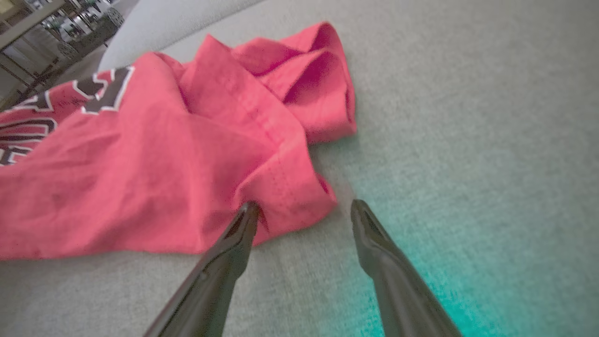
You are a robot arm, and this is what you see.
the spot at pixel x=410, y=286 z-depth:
6.4 centimeters.
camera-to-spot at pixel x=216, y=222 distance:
10.2 centimeters.
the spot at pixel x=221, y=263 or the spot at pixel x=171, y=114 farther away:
The spot at pixel x=171, y=114.
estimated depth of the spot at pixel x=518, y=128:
10.5 centimeters.
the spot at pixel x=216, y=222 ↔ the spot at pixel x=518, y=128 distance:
14.5 centimeters.
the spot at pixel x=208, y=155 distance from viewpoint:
10.2 centimeters.
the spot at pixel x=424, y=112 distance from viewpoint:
12.2 centimeters.
